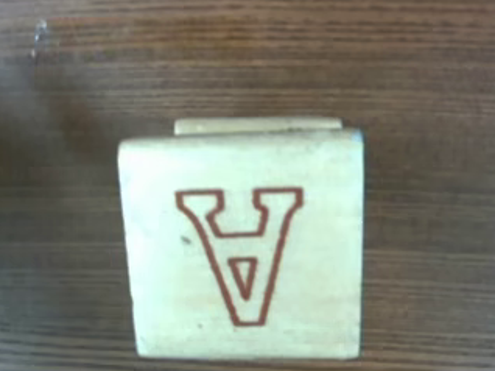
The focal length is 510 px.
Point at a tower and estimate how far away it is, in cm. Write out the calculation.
Position in the image: (242, 248)
Endpoints: (125, 239), (361, 239)
Size in pixels = 361 - 125 = 236 px
Actual size ≈ 3.0 cm
Depth = focal length * actual size / size in pixels = 510 * 3.0 / 236 = 6.5 cm
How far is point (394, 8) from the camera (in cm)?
19.1
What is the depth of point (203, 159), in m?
0.062
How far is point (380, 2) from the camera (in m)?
0.191
